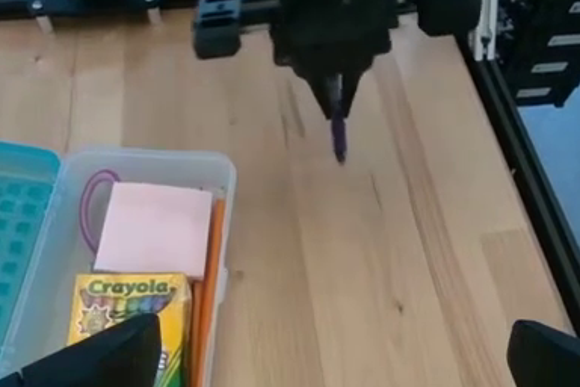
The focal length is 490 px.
How far are the fingers' ends from the yellow-green crayon box located at (114, 297) (millimeters)? Number only.
233
Looking down from my wrist, is the pink notepad located at (154, 236) off to my left? Return a boolean.
true
